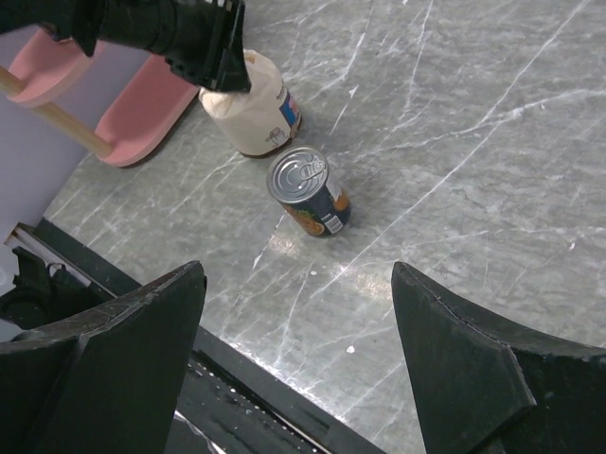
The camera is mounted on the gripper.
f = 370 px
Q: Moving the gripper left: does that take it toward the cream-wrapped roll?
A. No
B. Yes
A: B. Yes
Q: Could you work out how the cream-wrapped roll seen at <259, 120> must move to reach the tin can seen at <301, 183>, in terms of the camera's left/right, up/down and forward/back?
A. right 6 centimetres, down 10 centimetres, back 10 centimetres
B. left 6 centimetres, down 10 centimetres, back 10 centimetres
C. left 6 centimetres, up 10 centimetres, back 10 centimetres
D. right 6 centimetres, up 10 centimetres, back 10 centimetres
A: A. right 6 centimetres, down 10 centimetres, back 10 centimetres
